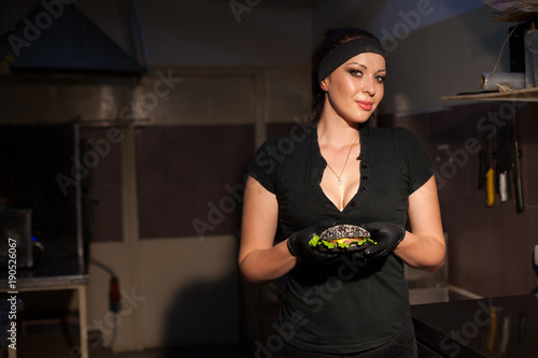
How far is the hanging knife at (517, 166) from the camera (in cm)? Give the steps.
Opposite edges: (513, 120), (519, 213)
Actual size parallel to the image plane ≈ 29.7 cm
Apparent size = √((519 - 513)² + (213 - 120)²) = 93 px
Focal length ≈ 540 px
Distance = focal length · actual size / apparent size = 540 · 29.7 / 93 = 172.5 cm
